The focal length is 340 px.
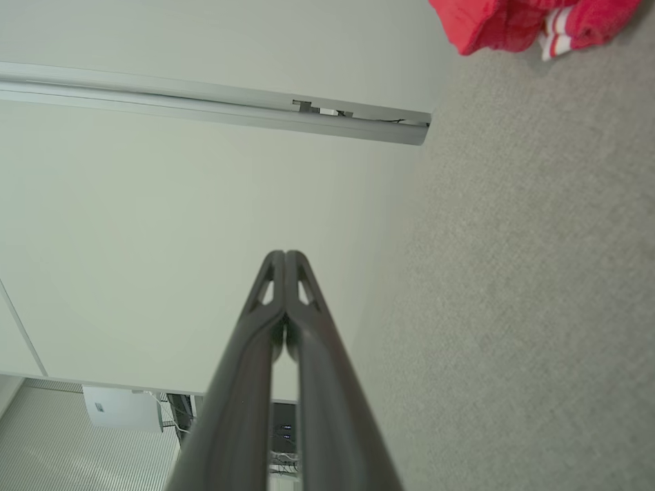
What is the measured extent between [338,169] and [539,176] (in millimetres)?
535

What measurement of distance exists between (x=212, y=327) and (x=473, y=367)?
0.88 metres

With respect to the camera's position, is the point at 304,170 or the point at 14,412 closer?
the point at 304,170

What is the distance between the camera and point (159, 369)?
1081 millimetres

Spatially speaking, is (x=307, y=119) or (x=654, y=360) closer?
(x=654, y=360)

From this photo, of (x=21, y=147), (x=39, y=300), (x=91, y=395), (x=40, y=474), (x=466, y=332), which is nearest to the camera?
(x=466, y=332)

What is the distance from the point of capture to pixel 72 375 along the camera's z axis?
1067 millimetres

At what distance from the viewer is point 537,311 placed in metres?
0.19

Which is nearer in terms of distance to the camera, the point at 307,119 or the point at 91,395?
the point at 307,119

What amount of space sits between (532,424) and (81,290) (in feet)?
3.39

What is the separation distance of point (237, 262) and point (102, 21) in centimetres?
55.0

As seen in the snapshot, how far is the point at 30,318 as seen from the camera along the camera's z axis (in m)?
0.91

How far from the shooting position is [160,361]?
105.5cm

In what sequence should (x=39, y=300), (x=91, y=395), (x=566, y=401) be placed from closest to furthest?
(x=566, y=401) < (x=39, y=300) < (x=91, y=395)

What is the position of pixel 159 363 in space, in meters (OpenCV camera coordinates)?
(-0.555, 0.389, 1.059)

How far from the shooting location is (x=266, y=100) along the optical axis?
24.10 inches

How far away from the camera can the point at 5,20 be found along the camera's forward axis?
0.49 m

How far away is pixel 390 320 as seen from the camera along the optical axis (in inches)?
15.34

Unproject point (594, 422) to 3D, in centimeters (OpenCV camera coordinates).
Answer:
(11.3, 7.5, 15.1)

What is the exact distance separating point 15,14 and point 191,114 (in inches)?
12.87

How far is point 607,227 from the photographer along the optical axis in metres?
0.15

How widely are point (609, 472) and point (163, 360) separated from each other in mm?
1153

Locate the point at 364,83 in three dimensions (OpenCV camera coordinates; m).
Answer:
(0.064, -0.290, 0.610)
